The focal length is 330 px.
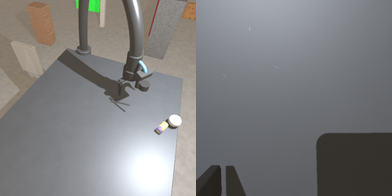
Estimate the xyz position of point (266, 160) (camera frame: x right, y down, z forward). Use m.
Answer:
(-0.014, 0.031, 0.166)

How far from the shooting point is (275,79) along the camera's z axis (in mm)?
161

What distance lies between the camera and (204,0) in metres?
0.16

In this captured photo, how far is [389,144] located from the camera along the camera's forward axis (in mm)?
161

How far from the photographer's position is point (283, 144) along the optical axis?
16.5 cm

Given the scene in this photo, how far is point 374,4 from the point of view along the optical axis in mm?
153

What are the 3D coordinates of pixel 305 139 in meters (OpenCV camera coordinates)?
(0.006, 0.020, 0.164)

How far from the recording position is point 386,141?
161 millimetres

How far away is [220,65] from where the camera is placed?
162 mm

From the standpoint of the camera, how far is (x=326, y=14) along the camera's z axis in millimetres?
155

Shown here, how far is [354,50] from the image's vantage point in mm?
156

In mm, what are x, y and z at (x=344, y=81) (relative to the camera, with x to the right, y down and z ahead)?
(24, -8, 158)

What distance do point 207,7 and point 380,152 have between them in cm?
10.9
